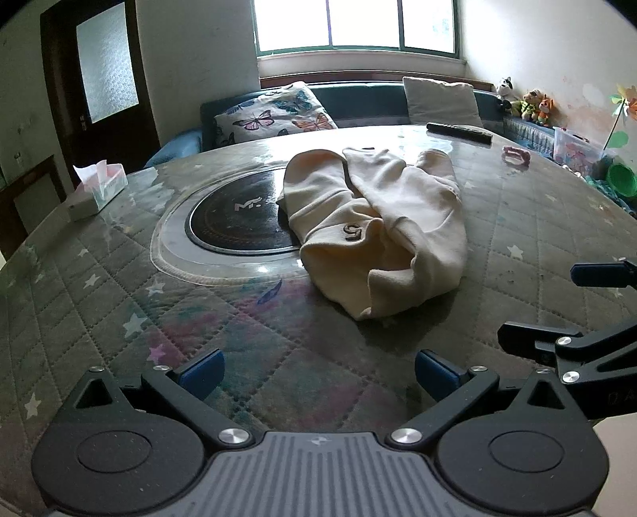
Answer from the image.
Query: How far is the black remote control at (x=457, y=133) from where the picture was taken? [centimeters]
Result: about 58.0 centimeters
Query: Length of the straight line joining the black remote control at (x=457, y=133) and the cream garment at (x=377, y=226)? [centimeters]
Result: about 55.6 centimeters
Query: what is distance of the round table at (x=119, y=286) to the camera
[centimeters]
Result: about 24.2 centimeters
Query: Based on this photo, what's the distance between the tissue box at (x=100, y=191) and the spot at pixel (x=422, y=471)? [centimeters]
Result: about 57.4 centimeters
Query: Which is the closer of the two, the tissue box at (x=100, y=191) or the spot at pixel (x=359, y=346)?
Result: the spot at pixel (x=359, y=346)
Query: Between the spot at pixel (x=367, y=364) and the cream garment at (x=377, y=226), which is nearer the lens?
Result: the spot at pixel (x=367, y=364)
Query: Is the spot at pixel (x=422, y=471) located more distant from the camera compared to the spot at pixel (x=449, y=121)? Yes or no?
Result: no
